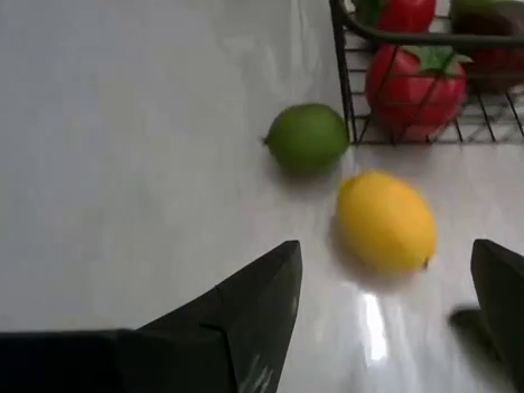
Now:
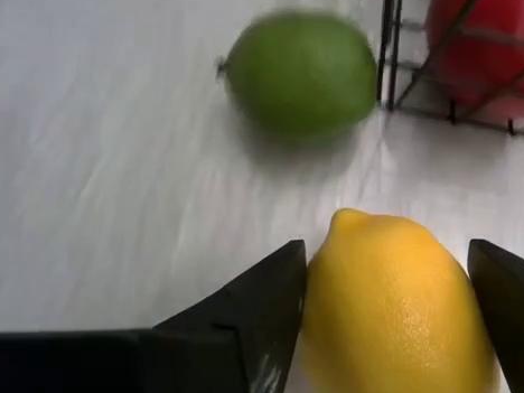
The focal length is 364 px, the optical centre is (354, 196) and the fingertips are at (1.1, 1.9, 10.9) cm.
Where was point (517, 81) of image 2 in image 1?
[415, 117]
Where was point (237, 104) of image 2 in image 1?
[276, 159]
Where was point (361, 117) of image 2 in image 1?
[342, 152]
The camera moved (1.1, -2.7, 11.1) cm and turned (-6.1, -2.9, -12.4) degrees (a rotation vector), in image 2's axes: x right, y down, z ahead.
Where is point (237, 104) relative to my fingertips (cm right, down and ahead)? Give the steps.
Same point in image 1: (276, 159)
Lens distortion: small
Without the rotation = (276, 159) rotated by (6.1, 2.9, 12.4) degrees = (308, 106)
Parallax in x = 308 - 237 = 71 px
Pixels from centre = 308 - 354 = -46 px
Depth = (focal length * move right - pixels from centre * move ahead) / parallax = (364 * 1.1 - (-46) * 11.1) / 71 = (400.4 - (-510.6)) / 71 = 911 / 71 = 12.8 cm
Right of the camera = (x - centre x) * depth / focal length = (237 - 354) * 12.8 / 364 = -4.1 cm
Down from the camera = (y - centre y) * depth / focal length = (104 - 196) * 12.8 / 364 = -3.2 cm
Offset = (right, down, depth) - fingertips = (-4.1, -3.2, 12.8) - (1.1, 1.9, 10.9) = (-5.2, -5.1, 1.9) cm
Is that point where the fingertips would close? no
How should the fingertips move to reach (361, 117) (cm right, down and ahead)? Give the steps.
Same point in image 1: (342, 152)
Lens distortion: small, but the parallax is too slight for a reliable depth
Depth by eye ~ 14.0 cm
Right of the camera = (x - centre x) * depth / focal length = (361 - 354) * 14.0 / 364 = 0.3 cm
Down from the camera = (y - centre y) * depth / focal length = (117 - 196) * 14.0 / 364 = -3.0 cm
Offset = (right, down, depth) - fingertips = (0.3, -3.0, 14.0) - (1.1, 1.9, 10.9) = (-0.8, -4.9, 3.1) cm
Is that point where the fingertips would close? no
